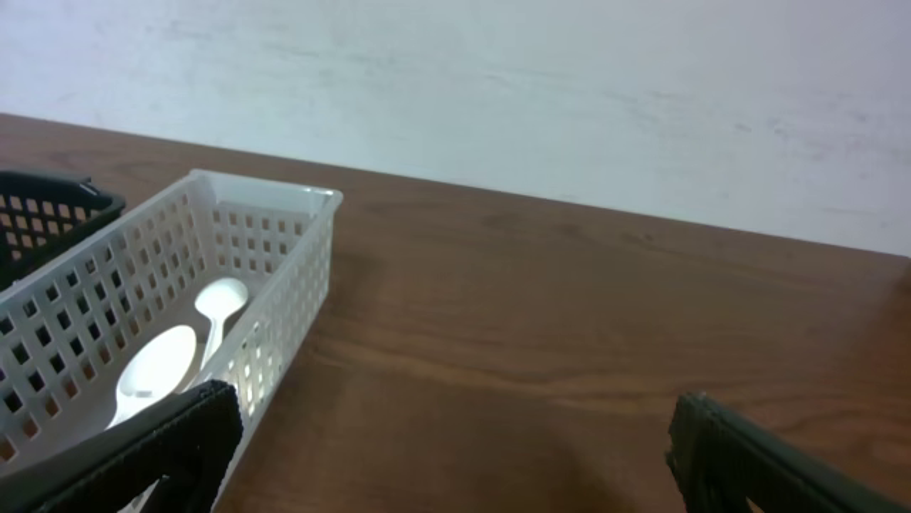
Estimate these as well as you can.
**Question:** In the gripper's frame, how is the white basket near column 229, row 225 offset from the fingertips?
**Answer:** 180 millimeters left, then 61 millimeters down, then 273 millimeters forward

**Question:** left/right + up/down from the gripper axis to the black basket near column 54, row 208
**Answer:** 285 millimeters left, then 35 millimeters down

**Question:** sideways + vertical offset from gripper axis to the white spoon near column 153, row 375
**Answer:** 186 millimeters left, then 115 millimeters down

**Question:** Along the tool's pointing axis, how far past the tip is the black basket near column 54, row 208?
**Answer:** 237 millimeters

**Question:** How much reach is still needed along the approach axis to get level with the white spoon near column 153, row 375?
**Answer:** 154 millimeters

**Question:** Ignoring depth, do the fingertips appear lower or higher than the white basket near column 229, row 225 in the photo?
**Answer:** lower

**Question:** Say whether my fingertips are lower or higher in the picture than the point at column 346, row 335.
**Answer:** lower

